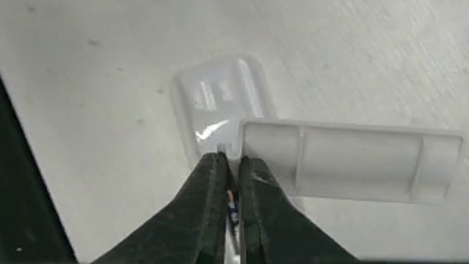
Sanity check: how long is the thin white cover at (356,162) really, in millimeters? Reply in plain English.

Taking its longest dimension, the thin white cover at (356,162) measures about 52 millimeters.

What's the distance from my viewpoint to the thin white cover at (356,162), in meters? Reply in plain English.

The camera sees the thin white cover at (356,162) at a depth of 0.140 meters.

